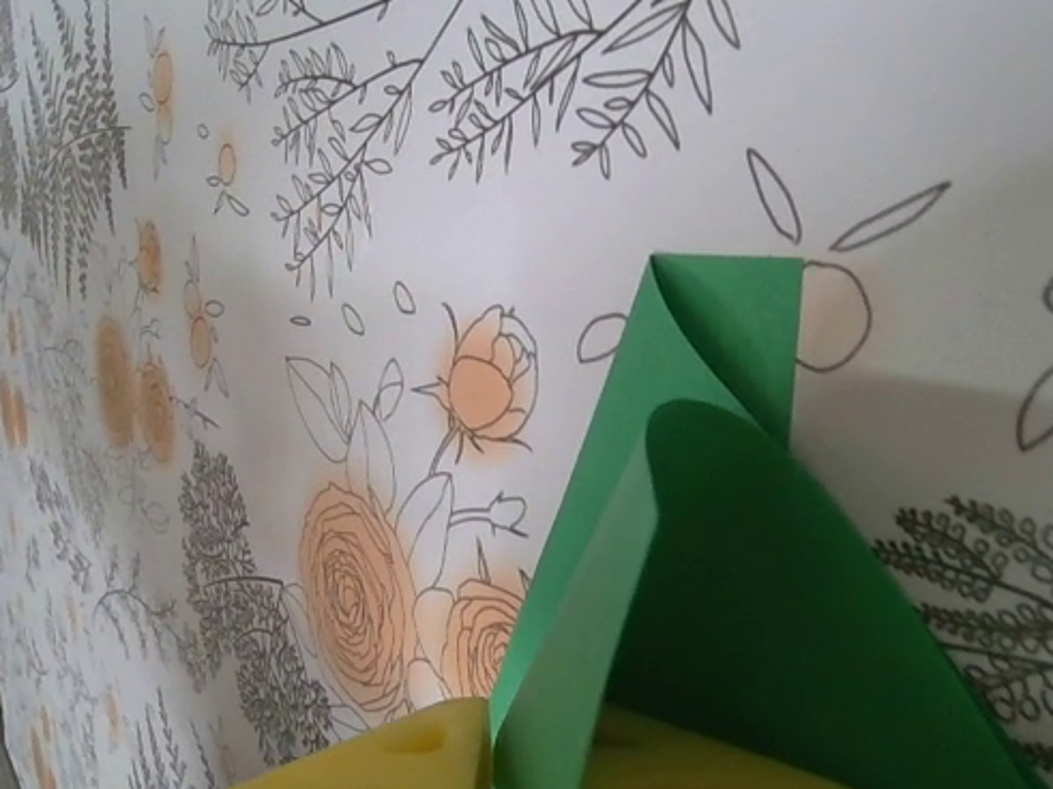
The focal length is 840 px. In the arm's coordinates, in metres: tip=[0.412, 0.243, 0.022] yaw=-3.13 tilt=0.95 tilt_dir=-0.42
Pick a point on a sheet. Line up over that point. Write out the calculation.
Sheet: at (781, 609)
Going straight down, the gripper lands at: (583, 706)
Offset right in the picture ~ 0.029 m
Offset up in the picture ~ 0.020 m
Picture right, in the arm's axes = (cos(yaw), sin(yaw)) = (cos(-3.13), sin(-3.13)) = (-1.000, -0.012)
Picture up, in the arm's axes = (-sin(yaw), cos(yaw)) = (0.012, -1.000)
Move = offset right * picture right + offset up * picture up = 0.029 * (-1.000, -0.012) + 0.020 * (0.012, -1.000) = (-0.029, -0.020) m
New position = tip + move = (0.412, 0.243) + (-0.029, -0.020) = (0.383, 0.223) m
Length of the move = sqrt((-0.029)**2 + (-0.020)**2) = 0.035 m
Lined up before the move (within 0.02 m)? 0.035 >= 0.02, so no
